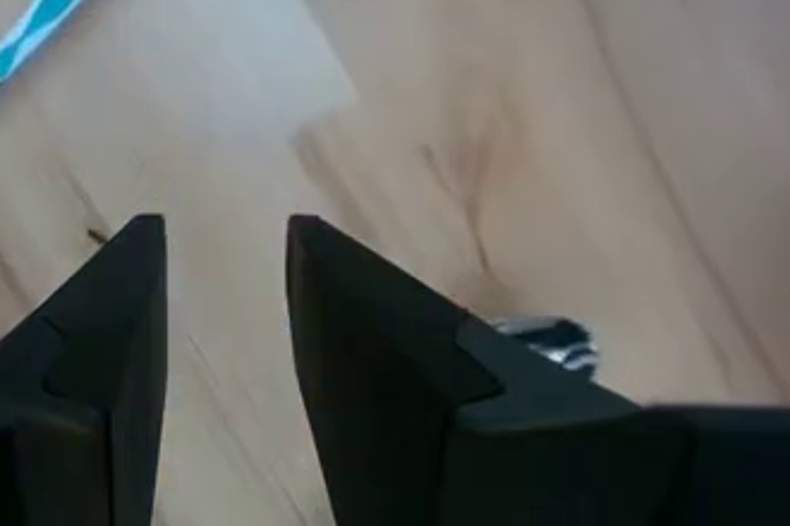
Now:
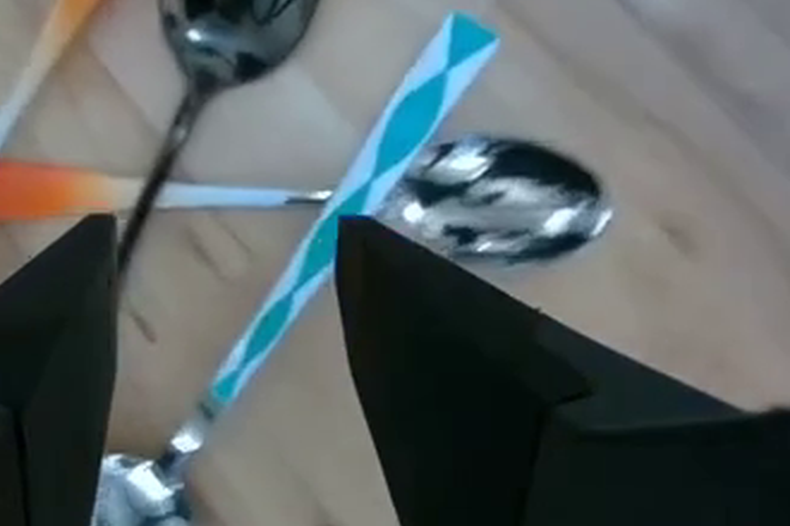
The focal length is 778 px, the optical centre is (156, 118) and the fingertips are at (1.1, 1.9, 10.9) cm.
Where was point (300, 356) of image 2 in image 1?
[86, 34]
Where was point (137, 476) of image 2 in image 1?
out of view
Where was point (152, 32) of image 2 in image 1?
out of view
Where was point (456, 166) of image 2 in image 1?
out of view
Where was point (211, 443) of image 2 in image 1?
out of view
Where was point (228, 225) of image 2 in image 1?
out of view
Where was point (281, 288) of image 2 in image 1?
out of view
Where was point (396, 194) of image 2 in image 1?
out of view
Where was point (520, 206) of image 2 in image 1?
out of view
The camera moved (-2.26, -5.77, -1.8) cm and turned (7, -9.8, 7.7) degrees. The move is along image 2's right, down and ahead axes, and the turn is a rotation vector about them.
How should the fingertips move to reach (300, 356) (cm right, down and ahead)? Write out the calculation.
In image 1: (86, 34)
Lens distortion: small
With the camera's turn undone = (86, 34) rotated by (-7, 9.8, -7.7) degrees = (215, 131)
Shift in y = 131 - 356 = -225 px
Pixels from centre = 131 - 118 = 13 px
Depth = (focal length · move down - pixels from centre · move ahead) / shift = (778 · (-5.77) - 13 · (-1.8)) / (-225) = (-4489.06 - (-23.4)) / (-225) = -4465.66 / (-225) = 19.8 cm
Right of the camera = (x - centre x) · depth / focal length = (300 - 156) · 19.8 / 778 = 3.7 cm
Down from the camera = (y - centre y) · depth / focal length = (356 - 118) · 19.8 / 778 = 6.1 cm
From the fingertips = (right, down, depth) - fingertips = (3.7, 6.1, 19.8) - (1.1, 1.9, 10.9) = (2.6, 4.2, 8.9) cm
Between the fingers? no
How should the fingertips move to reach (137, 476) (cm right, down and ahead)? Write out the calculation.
In image 1: out of view, so can't triangulate
Depth by eye ≈ 20.6 cm
Right of the camera = (x - centre x) · depth / focal length = (137 - 156) · 20.6 / 778 = -0.5 cm
Down from the camera = (y - centre y) · depth / focal length = (476 - 118) · 20.6 / 778 = 9.5 cm
From the fingertips = (right, down, depth) - fingertips = (-0.5, 9.5, 20.6) - (1.1, 1.9, 10.9) = (-1.6, 7.6, 9.7) cm
Between the fingers? no
